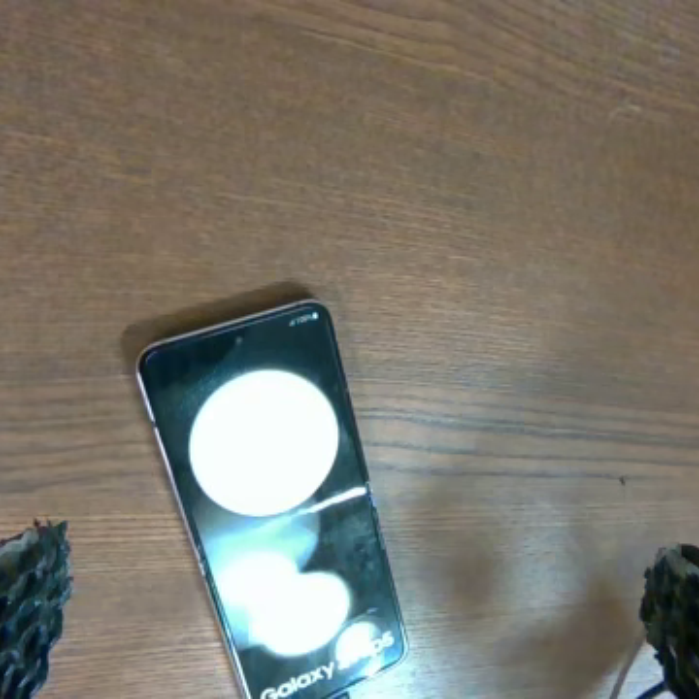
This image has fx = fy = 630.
The depth of the phone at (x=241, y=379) is 0.23 meters.
Relative to the end effector, the phone falls on the left.
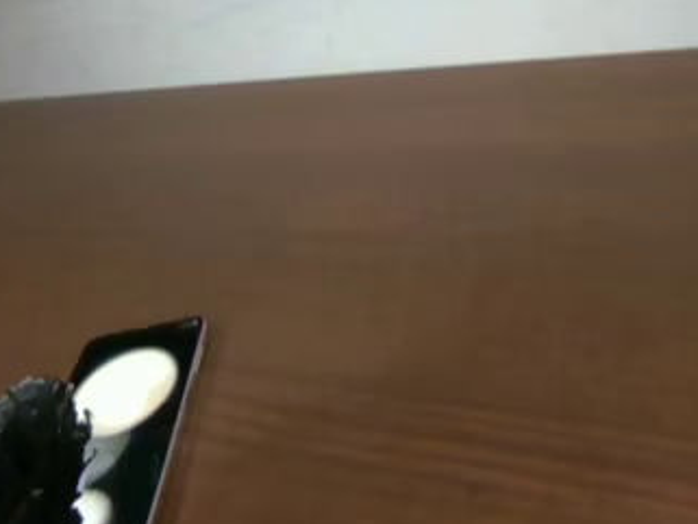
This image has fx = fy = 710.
The depth of the phone is 0.37 meters.
Relative to the end effector, the phone falls on the left.
